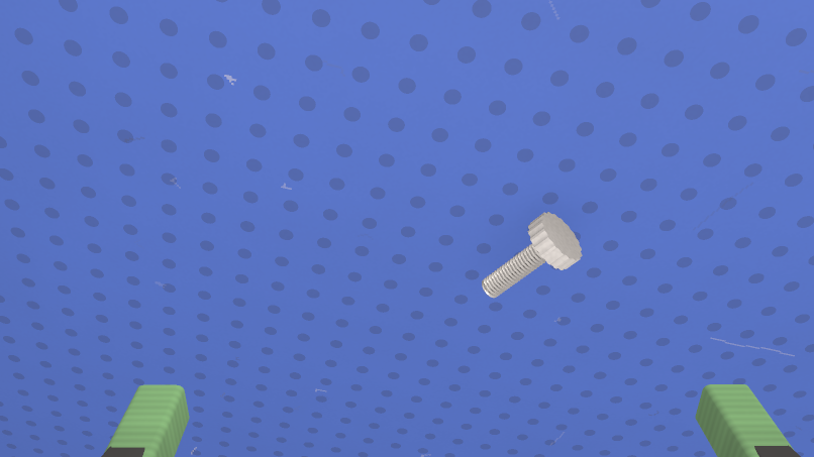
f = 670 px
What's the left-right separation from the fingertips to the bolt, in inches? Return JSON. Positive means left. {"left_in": -0.8}
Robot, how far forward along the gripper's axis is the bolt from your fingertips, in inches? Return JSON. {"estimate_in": 0.4}
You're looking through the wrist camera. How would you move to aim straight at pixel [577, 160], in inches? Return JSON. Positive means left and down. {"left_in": -1.0, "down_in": -1.8}
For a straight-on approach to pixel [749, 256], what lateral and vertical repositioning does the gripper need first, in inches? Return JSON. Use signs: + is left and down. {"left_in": -2.6, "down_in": -0.9}
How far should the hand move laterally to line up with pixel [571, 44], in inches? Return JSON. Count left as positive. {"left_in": -0.8}
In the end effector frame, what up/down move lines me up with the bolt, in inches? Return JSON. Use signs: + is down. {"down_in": -1.2}
